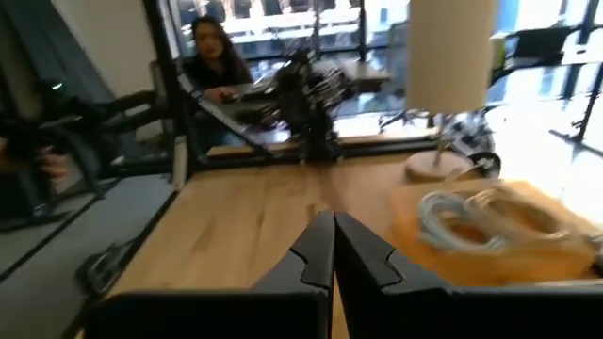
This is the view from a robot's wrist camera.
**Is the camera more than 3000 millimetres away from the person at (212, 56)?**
nope

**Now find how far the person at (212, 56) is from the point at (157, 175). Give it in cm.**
108 centimetres

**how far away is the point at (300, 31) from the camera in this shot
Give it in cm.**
358 centimetres

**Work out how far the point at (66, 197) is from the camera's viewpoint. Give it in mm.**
2682 millimetres

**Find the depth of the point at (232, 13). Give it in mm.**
3444 millimetres

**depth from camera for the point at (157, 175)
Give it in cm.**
87 centimetres

